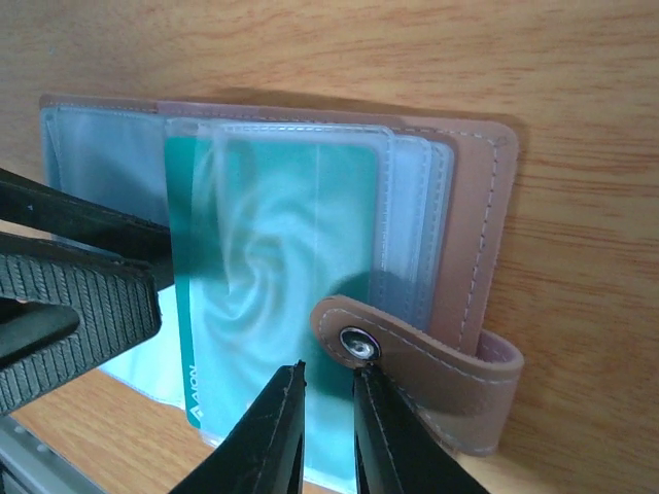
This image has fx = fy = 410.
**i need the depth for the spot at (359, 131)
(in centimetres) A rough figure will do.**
8 centimetres

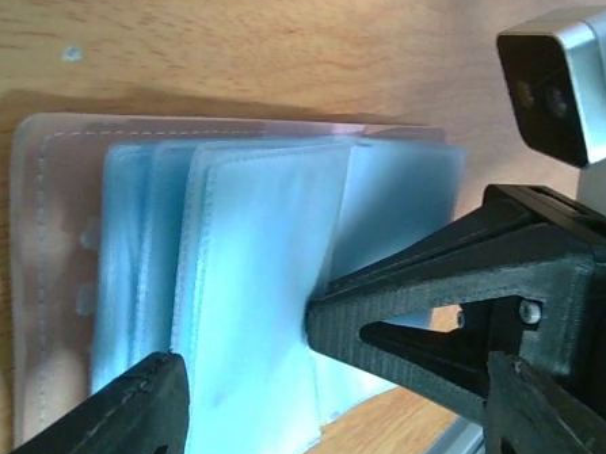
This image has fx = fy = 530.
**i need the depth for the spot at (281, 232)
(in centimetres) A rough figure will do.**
14 centimetres

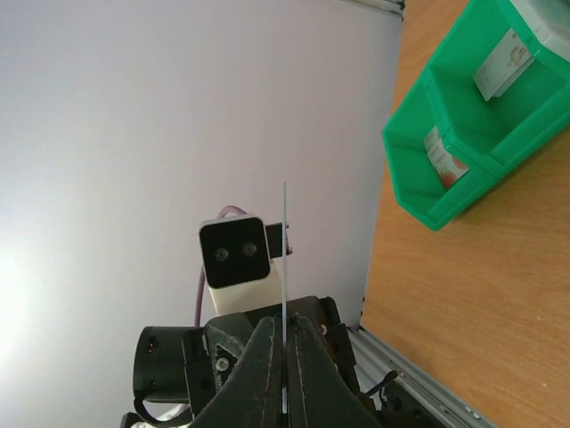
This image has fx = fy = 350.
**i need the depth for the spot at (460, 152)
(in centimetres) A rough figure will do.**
39 centimetres

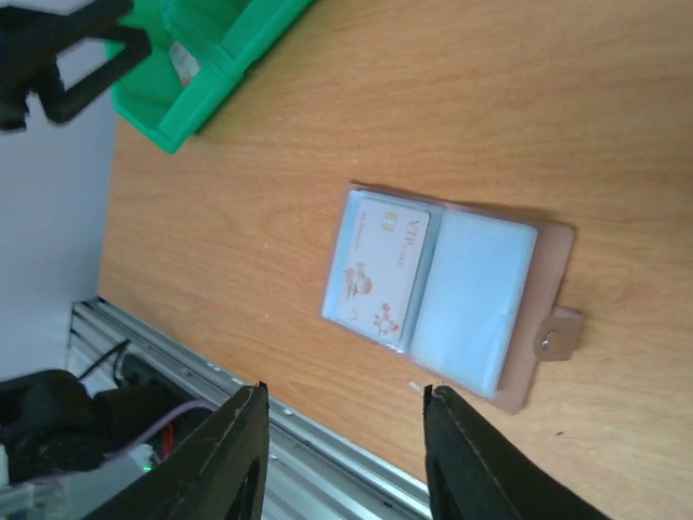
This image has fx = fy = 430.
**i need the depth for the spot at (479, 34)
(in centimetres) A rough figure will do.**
26 centimetres

